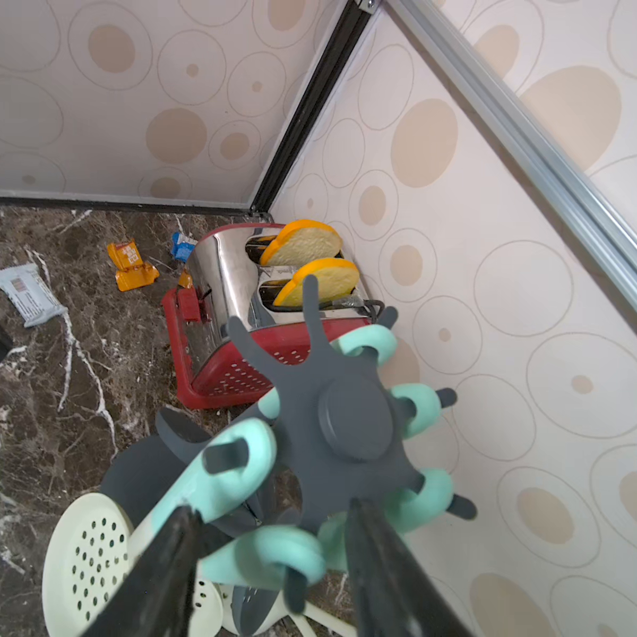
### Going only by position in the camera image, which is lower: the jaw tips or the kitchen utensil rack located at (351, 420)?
the jaw tips

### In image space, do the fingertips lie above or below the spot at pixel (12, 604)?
above

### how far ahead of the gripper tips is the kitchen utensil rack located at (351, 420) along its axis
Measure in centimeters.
2.6 centimeters

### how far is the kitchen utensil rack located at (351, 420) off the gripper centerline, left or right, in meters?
0.024 meters right

